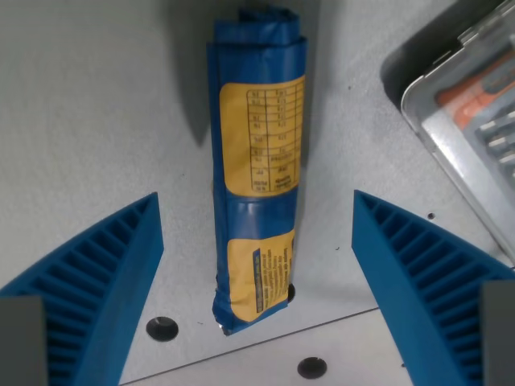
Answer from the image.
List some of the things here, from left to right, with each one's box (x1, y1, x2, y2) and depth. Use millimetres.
- blue yellow package: [208, 7, 307, 334]; 182 mm
- clear plastic case: [402, 1, 515, 262]; 204 mm

